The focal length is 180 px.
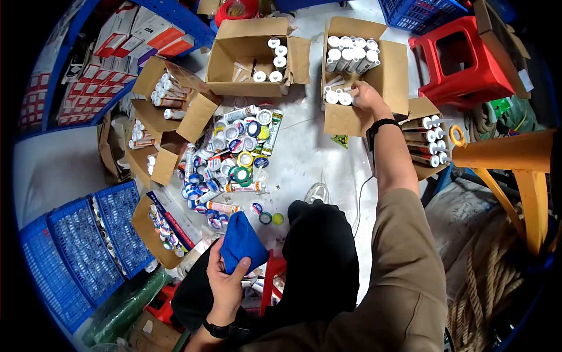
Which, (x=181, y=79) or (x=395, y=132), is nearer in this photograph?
(x=395, y=132)

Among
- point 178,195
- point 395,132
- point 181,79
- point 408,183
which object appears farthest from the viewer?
point 178,195

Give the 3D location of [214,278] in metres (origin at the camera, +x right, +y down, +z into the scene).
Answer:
(-0.141, 0.192, 0.269)

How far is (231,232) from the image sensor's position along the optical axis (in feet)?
0.977

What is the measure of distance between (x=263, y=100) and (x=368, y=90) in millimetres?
472

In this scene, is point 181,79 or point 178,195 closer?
point 181,79

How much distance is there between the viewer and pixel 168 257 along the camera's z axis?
92.9cm

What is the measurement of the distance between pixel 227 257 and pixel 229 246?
0.87 inches

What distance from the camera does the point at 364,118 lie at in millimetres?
557

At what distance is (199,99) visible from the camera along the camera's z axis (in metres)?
0.587

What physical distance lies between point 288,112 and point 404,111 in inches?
19.76

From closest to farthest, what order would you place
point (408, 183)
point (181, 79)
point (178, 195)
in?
1. point (408, 183)
2. point (181, 79)
3. point (178, 195)

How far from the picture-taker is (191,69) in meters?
0.766

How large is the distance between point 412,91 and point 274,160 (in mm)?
809

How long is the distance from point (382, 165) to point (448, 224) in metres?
0.516

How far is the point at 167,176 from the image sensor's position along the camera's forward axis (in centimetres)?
71.9

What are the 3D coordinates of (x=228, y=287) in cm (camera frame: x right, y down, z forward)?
(-11.1, 20.3, 26.2)

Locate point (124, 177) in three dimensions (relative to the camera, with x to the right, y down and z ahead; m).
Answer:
(-1.202, 0.030, 0.892)

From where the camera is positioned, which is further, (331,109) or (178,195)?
(178,195)

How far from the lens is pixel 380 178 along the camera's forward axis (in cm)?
34.8

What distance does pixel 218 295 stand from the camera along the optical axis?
0.258m

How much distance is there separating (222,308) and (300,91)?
0.824 m

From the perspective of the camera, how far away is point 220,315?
246 millimetres
